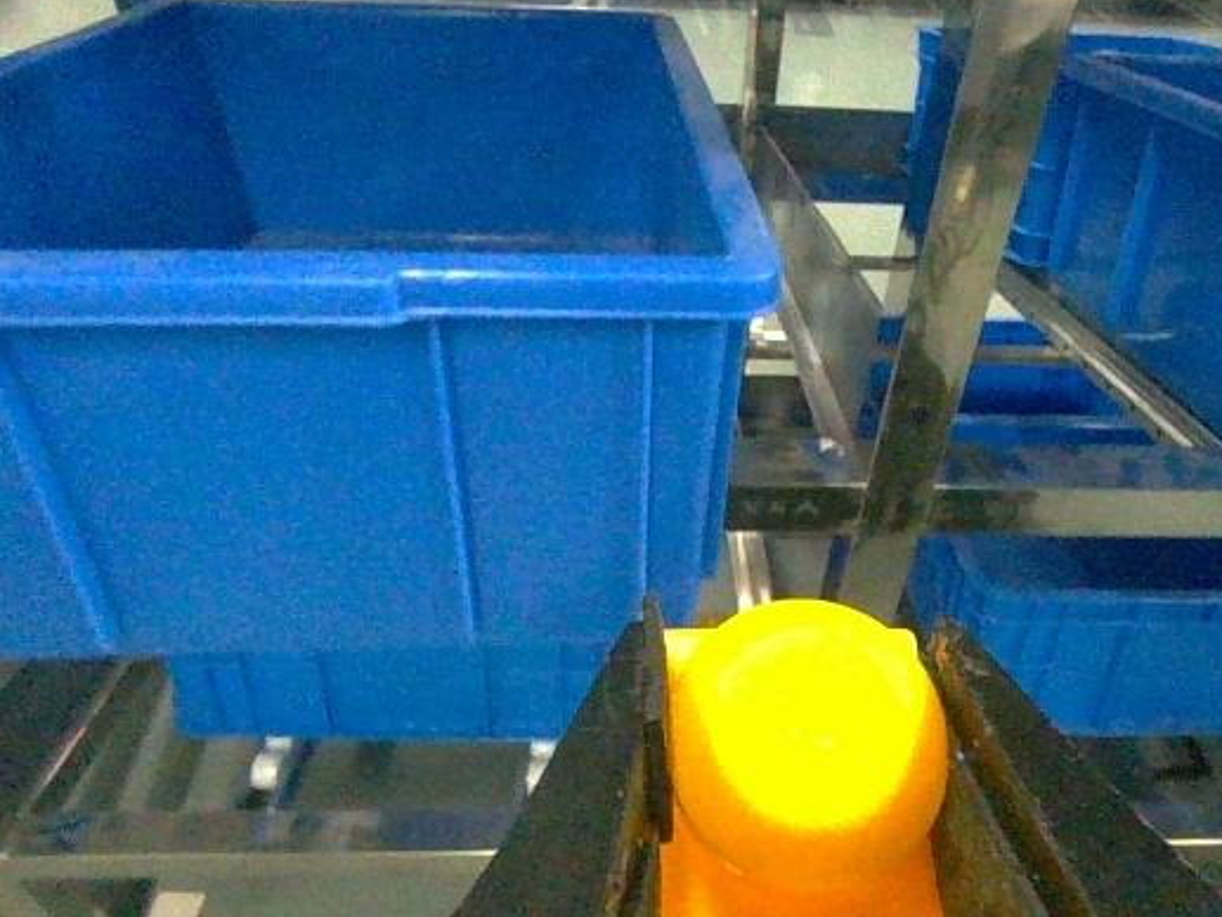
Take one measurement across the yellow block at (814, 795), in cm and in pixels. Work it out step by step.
Physical size ≈ 2.5 cm
Endpoints: (672, 795), (944, 795)
Size in the image = 944 − 672 = 272 px
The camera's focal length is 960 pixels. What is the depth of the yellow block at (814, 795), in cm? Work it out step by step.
Depth = focal length × physical size ÷ size in the image = 960 × 2.5 ÷ 272 = 8.8 cm
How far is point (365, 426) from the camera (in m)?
0.311
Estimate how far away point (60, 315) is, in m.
0.266
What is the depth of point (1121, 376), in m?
0.686
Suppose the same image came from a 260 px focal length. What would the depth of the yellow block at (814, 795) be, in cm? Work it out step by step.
Depth = focal length × physical size ÷ size in the image = 260 × 2.5 ÷ 272 = 2.4 cm
